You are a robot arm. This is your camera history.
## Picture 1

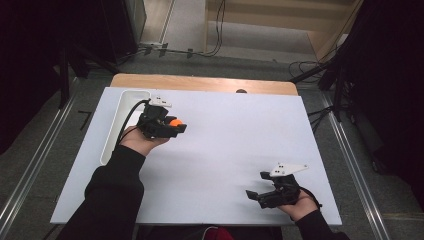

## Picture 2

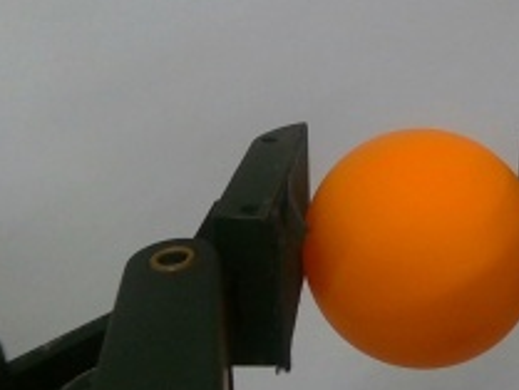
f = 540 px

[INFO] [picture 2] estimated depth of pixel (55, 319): 23 cm
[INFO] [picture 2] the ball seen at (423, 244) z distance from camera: 8 cm
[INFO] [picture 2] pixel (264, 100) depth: 26 cm
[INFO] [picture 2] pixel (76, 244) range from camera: 24 cm
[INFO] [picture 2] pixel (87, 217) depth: 25 cm
